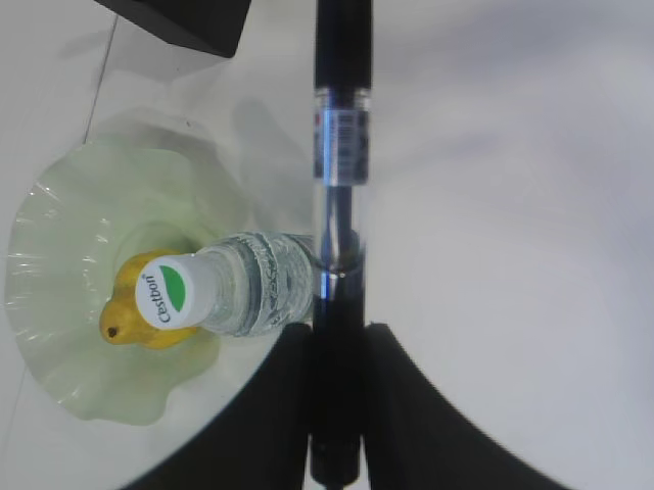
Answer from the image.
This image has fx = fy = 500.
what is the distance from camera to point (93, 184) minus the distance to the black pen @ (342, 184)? 324mm.
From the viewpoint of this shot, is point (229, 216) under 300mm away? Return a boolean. False
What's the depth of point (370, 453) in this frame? 107mm.
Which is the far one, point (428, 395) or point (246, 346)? Point (246, 346).
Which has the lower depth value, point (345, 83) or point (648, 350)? Point (345, 83).
